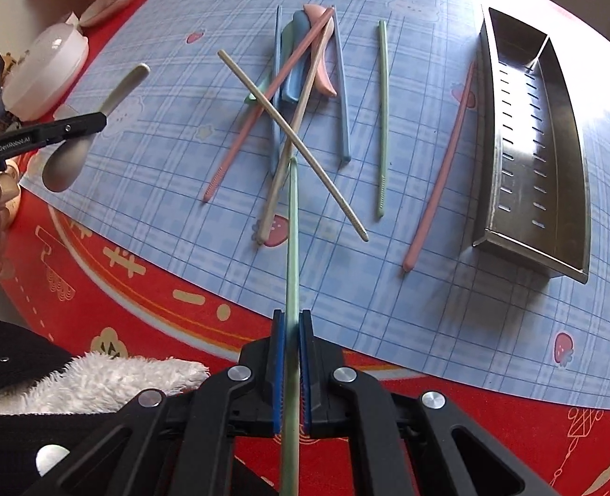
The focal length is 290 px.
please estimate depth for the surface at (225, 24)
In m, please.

~0.275 metres.

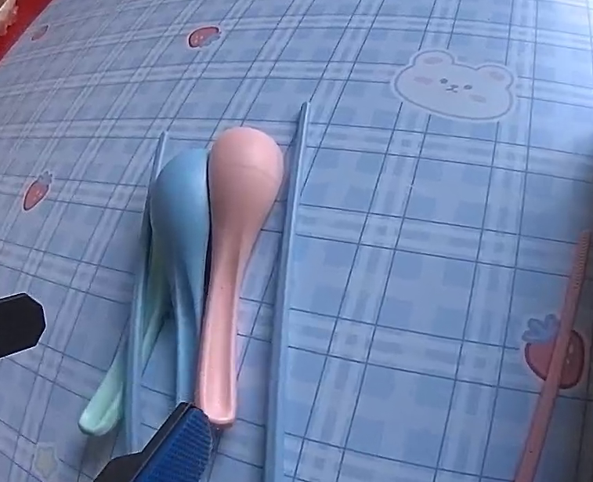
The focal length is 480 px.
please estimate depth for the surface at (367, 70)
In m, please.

~0.262 metres.

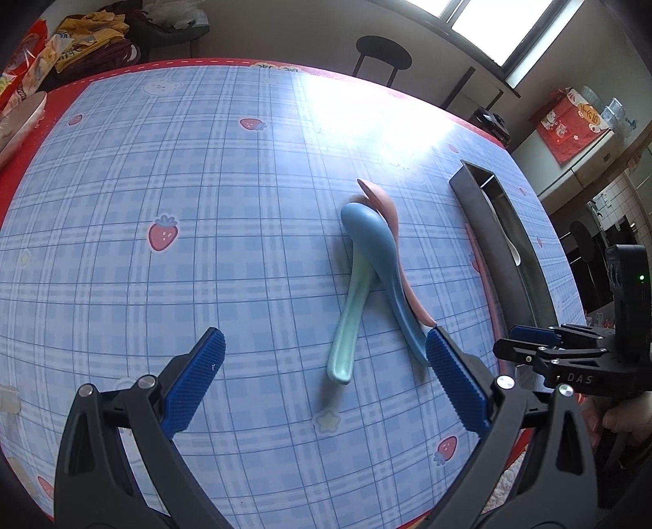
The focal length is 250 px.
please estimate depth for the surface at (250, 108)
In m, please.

~0.253 metres.

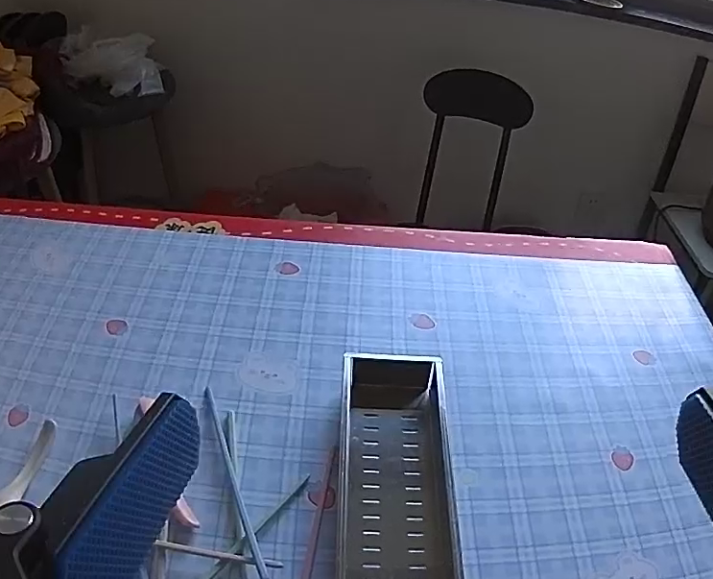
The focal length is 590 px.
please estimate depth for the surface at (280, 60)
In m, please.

~1.352 metres.

